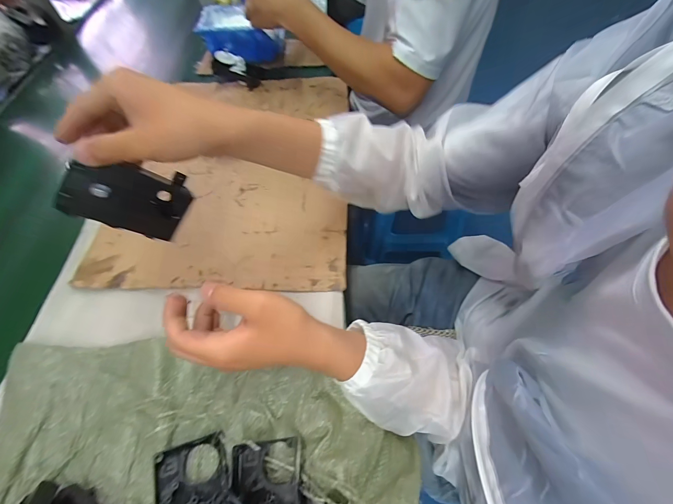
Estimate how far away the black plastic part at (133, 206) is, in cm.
29.5
